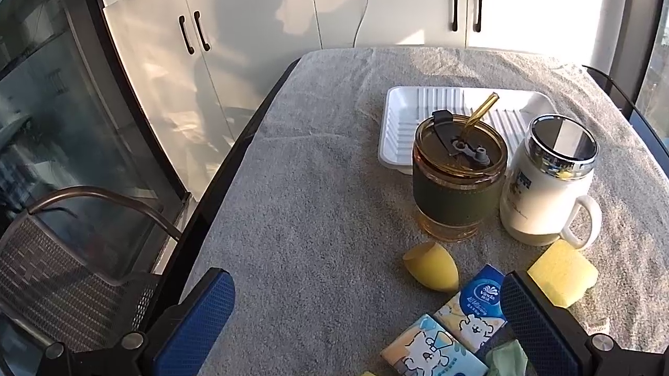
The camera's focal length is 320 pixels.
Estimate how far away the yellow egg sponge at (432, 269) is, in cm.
29.0
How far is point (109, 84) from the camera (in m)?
0.871
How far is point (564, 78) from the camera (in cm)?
57.3
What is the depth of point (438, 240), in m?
0.335
